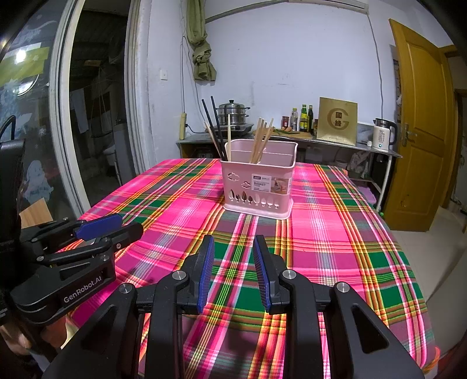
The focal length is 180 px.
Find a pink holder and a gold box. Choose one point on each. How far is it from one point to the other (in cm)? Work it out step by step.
Pink holder: pixel (258, 190), depth ≈ 34.5 cm
Gold box: pixel (338, 115), depth ≈ 96.3 cm
Difference across the image ≈ 84.5 cm
Depth difference = 96.3 - 34.5 = 61.8 cm
Distance = sqrt(difference across the image^2 + depth difference^2) = sqrt(84.5^2 + 61.8^2) = 104.7 cm
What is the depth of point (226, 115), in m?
1.36
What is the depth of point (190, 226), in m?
0.34
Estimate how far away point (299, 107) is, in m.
1.41
